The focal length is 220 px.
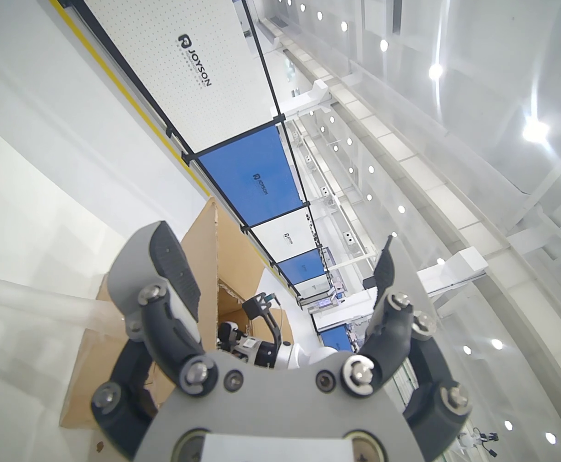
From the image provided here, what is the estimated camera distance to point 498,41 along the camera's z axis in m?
3.440

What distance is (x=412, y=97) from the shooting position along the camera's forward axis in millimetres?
5956

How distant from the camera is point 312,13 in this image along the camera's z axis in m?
7.561

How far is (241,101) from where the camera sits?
206.3 cm

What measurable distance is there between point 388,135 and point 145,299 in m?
8.397

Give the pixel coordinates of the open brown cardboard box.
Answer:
(202, 260)

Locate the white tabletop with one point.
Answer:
(26, 224)

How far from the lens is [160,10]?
55.97 inches

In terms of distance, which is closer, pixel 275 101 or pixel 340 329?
pixel 275 101

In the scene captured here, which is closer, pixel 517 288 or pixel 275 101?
pixel 275 101

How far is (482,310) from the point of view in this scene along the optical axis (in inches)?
232.37

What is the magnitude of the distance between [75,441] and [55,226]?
312 mm

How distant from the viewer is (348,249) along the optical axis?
7481 mm

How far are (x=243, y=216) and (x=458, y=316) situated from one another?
745.9 cm

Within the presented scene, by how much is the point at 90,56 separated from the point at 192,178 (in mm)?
1253

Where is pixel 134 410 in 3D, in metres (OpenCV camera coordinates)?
(-0.046, 0.057, 0.066)

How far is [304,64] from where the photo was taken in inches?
320.82

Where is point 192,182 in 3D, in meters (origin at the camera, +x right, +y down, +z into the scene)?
(-0.957, -0.528, 2.365)
